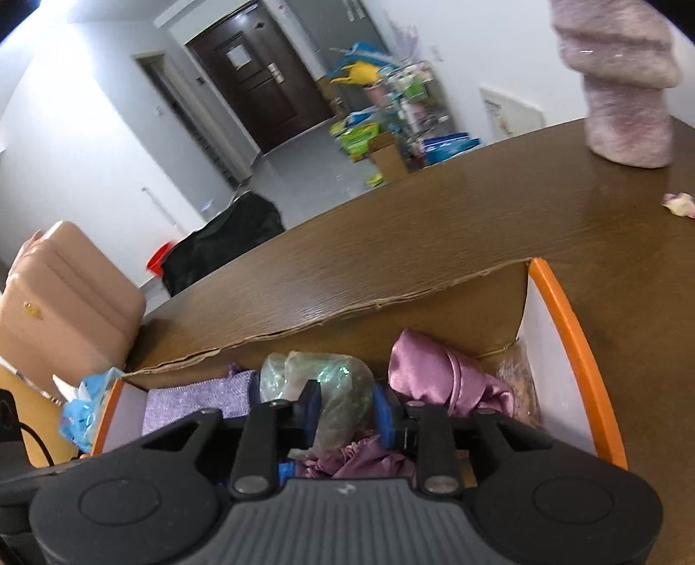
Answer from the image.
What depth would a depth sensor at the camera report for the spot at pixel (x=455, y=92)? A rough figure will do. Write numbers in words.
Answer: One thousand one hundred ninety-one millimetres
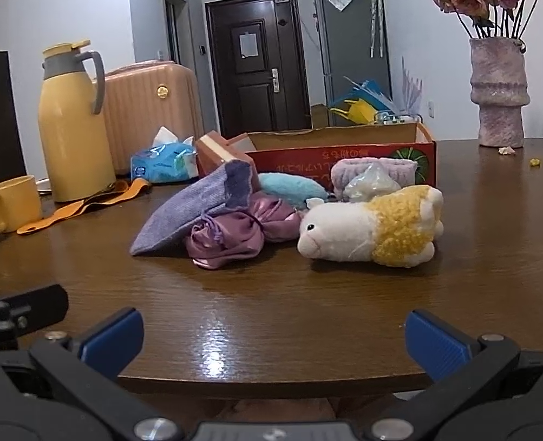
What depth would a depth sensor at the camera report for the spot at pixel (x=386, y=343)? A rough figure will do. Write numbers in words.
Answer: Two hundred twenty-eight millimetres
